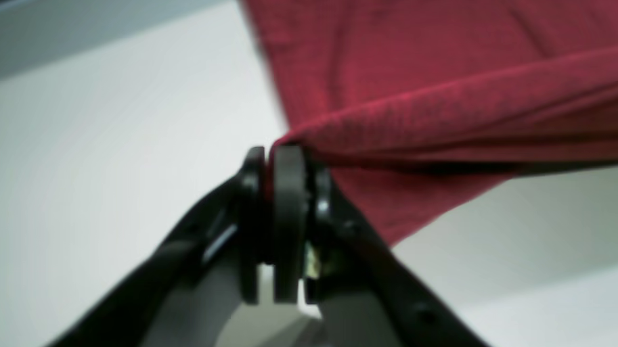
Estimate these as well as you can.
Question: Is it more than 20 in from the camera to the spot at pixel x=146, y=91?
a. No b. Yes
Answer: a. No

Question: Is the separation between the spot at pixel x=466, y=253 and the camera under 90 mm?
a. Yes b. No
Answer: b. No

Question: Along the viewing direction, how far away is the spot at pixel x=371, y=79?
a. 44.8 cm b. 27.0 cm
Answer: b. 27.0 cm

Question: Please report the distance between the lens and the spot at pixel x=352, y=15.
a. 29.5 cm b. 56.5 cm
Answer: a. 29.5 cm

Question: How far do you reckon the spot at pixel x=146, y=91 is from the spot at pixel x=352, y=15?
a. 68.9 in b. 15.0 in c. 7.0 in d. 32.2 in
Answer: c. 7.0 in

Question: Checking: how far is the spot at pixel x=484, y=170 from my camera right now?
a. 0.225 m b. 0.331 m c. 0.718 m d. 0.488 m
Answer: a. 0.225 m

